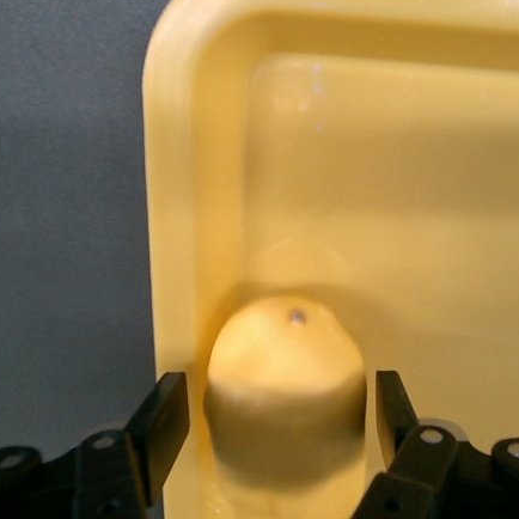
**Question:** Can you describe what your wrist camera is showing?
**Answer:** A smooth, rounded yellow object with a small dark spot near one end sits in a yellow plastic tray on a dark grey surface, with my two black gripper fingers on either side of it.

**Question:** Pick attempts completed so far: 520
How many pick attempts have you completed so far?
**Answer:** I have completed 520 pick attempts so far.

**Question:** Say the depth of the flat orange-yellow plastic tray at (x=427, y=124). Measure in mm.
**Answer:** 156

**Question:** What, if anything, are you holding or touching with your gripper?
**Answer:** Nothing that I can see

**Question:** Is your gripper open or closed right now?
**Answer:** Open

